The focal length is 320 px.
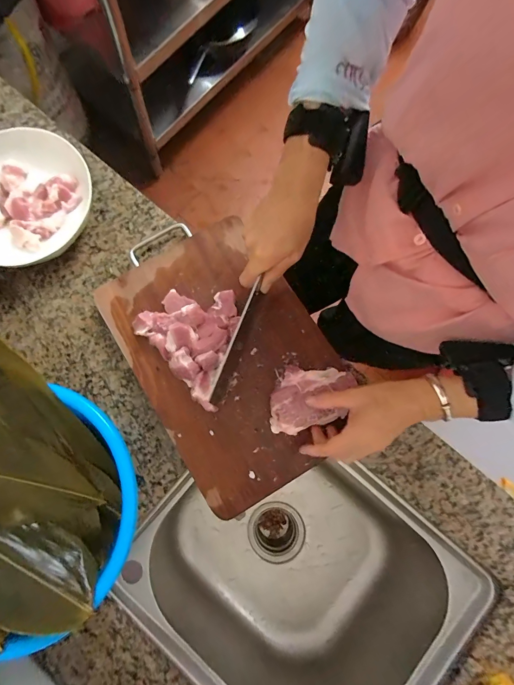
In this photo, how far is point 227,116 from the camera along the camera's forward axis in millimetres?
1444

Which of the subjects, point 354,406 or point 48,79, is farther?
point 48,79

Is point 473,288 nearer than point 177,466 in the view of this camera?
Yes

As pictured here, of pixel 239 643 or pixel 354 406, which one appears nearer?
pixel 354 406

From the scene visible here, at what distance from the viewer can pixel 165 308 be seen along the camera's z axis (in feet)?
1.469

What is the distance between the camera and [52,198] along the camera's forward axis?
1.511 ft

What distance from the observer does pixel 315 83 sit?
32.0cm

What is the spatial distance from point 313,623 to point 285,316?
551 mm

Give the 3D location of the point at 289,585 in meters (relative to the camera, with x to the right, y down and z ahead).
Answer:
(0.053, 0.459, 0.596)

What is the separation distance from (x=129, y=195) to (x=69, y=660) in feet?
2.190

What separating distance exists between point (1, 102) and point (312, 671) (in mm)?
1099

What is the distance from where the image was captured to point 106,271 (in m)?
0.481

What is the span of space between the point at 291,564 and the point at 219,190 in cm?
137.0

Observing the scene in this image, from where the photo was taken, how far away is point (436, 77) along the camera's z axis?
22.5 cm

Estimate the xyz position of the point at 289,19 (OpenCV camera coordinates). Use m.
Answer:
(0.115, -1.371, 1.425)

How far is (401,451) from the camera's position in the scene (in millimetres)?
477

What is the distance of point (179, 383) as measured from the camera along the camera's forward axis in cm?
43.0

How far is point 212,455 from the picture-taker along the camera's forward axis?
1.376ft

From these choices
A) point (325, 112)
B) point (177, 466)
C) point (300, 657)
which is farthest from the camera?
point (300, 657)

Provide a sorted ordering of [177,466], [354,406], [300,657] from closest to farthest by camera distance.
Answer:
[354,406]
[177,466]
[300,657]

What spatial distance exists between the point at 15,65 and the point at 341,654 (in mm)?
1641

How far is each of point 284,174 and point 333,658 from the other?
0.716 metres

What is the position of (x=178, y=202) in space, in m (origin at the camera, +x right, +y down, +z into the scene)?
(-0.346, -0.583, 1.319)
